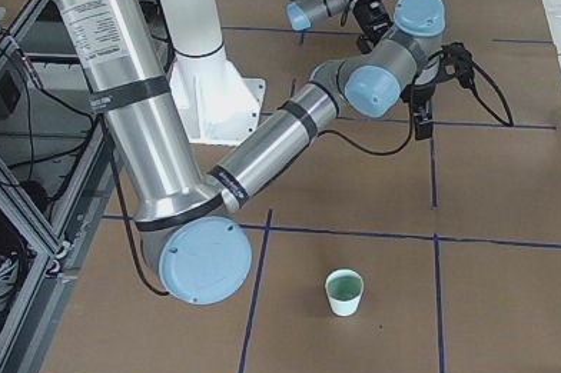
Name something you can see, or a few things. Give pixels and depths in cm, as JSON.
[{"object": "green plastic cup", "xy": [344, 286], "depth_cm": 112.5}]
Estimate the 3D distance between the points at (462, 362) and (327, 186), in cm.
55.0
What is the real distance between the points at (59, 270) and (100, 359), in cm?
126.2
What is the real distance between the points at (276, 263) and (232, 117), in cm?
49.2
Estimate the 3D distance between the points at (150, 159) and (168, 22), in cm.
73.2
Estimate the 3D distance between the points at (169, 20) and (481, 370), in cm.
102.8
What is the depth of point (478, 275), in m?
1.19
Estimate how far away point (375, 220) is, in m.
1.27
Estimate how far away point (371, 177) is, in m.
1.35
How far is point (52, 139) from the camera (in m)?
2.45
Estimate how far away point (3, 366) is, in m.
1.85
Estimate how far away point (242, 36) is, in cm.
170.4
